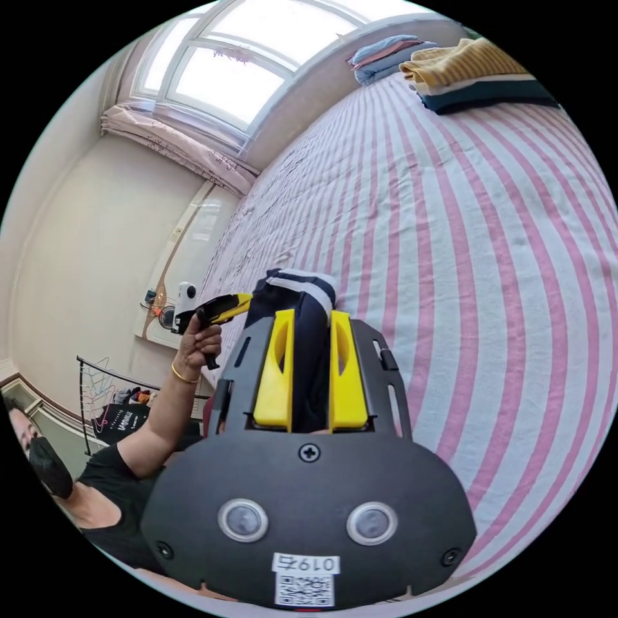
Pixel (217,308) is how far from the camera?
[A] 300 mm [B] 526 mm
A
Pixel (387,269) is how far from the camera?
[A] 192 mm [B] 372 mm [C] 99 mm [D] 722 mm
A
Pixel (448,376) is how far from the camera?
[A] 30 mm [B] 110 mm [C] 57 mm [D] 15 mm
B
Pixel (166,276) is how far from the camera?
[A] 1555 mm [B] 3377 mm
A
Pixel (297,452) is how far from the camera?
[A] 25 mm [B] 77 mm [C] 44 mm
C
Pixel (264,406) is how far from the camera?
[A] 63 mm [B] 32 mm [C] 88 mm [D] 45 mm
A
